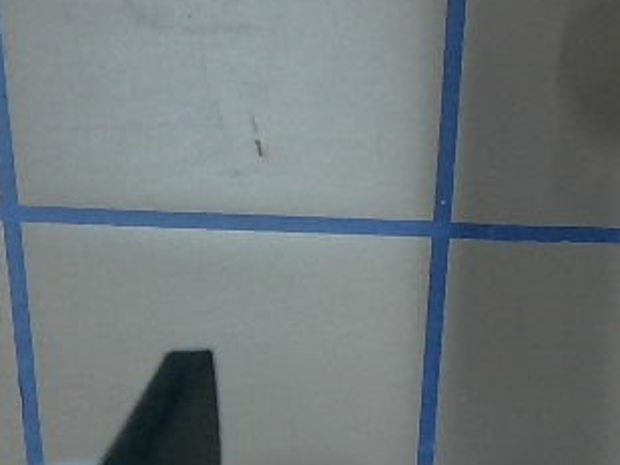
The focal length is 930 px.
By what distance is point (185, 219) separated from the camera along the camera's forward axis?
0.513 meters

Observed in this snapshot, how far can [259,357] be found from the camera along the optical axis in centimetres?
54.0

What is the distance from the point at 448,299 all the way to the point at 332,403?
0.305 feet

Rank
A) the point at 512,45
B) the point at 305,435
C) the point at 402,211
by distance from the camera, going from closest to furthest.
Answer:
the point at 512,45, the point at 402,211, the point at 305,435

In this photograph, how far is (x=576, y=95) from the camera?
472 mm

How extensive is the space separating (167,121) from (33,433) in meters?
0.208

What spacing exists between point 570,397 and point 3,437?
1.082 ft

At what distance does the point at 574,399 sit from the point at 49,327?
300 millimetres

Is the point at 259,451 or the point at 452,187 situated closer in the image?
the point at 452,187

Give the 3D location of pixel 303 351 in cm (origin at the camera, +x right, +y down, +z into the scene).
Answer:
(-0.3, 6.7, 53.7)

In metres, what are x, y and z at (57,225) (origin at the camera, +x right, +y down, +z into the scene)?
(-0.134, -0.005, 0.519)

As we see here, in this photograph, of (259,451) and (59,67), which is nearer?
(59,67)

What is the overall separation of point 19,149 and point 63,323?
0.102 meters

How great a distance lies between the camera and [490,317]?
1.705ft

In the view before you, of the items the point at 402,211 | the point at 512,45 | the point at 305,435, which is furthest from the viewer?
the point at 305,435

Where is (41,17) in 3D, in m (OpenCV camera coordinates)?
(-0.134, -0.109, 0.478)

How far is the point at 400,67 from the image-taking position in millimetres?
474

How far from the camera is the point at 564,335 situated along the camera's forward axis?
20.47 inches

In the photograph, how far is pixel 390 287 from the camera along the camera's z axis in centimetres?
51.8

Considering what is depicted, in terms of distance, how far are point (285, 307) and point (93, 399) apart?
125 millimetres

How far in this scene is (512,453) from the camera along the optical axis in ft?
1.802

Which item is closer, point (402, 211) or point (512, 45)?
point (512, 45)

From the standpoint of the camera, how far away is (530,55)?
46.6 cm
